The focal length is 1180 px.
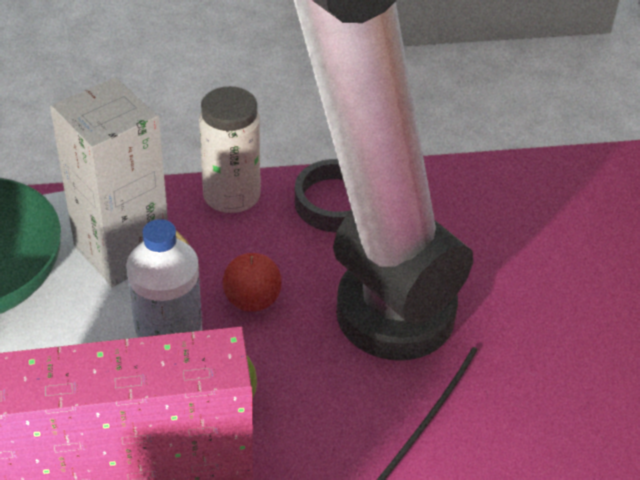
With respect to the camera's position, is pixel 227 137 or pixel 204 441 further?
pixel 227 137

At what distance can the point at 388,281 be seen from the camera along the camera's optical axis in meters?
1.100

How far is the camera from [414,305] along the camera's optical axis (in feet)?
3.638

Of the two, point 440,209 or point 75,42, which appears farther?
point 75,42

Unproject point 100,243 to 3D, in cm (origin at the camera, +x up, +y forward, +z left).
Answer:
(-0.4, 118.6, 22.0)

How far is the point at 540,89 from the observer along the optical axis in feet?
8.851

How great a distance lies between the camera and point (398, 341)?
3.759 feet

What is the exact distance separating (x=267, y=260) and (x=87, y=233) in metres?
0.187

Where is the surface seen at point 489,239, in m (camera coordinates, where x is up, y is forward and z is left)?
(0.001, 1.289, -0.185)

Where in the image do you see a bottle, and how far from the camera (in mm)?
(164, 283), 1088 mm

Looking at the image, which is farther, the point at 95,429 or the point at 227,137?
the point at 227,137

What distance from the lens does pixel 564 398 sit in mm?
1145

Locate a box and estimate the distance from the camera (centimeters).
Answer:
(109, 173), 111.6 centimeters

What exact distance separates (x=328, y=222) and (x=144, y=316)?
0.252 m

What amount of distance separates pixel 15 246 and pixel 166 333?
224 millimetres

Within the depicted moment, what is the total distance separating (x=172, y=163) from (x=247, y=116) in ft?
4.261

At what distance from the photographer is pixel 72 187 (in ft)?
3.858

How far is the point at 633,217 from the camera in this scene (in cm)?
132.0

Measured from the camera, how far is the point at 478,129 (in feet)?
8.514
